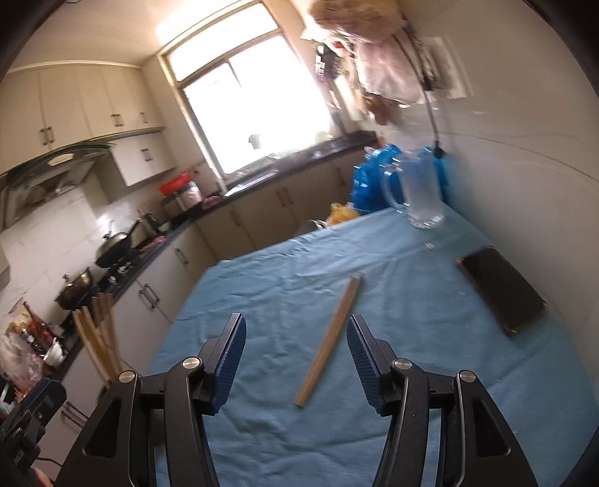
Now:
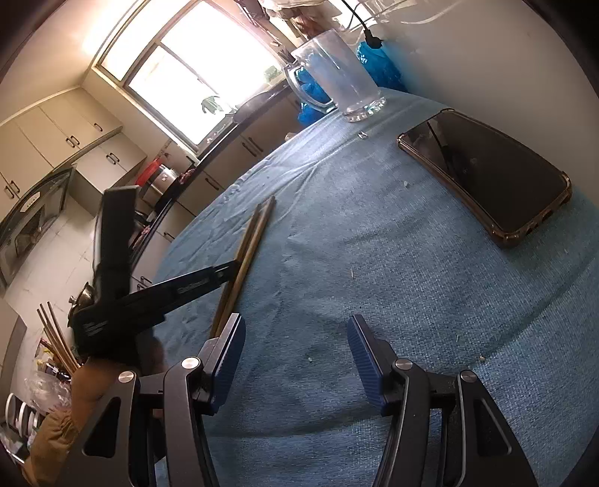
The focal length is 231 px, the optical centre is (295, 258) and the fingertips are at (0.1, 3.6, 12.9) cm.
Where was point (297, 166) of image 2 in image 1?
[373, 251]
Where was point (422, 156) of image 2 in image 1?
[473, 279]
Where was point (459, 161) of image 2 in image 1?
[494, 287]
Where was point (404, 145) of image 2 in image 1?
[461, 266]
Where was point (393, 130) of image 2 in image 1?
[453, 250]
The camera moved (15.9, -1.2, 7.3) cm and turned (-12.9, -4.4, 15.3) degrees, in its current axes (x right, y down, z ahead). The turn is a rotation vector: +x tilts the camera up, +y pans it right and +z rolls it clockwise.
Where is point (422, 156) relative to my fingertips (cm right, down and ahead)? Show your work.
In image 1: (473, 279)
Lens distortion: too large to triangulate
Depth ≈ 15.7 cm
Right of the camera ≈ 10.6 cm
Down from the camera ≈ -8.5 cm
Offset = (right, down, depth) - fingertips = (10.6, -8.5, 15.7) - (0.1, 3.6, 12.9) = (10.5, -12.1, 2.8) cm
Between the fingers? no
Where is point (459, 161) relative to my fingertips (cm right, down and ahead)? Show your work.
In image 1: (494, 287)
Lens distortion: too large to triangulate
Depth ≈ 12.7 cm
Right of the camera ≈ 12.2 cm
Down from the camera ≈ -7.2 cm
Offset = (right, down, depth) - fingertips = (12.2, -7.2, 12.7) - (0.1, 3.6, 12.9) = (12.1, -10.8, -0.2) cm
Between the fingers? no
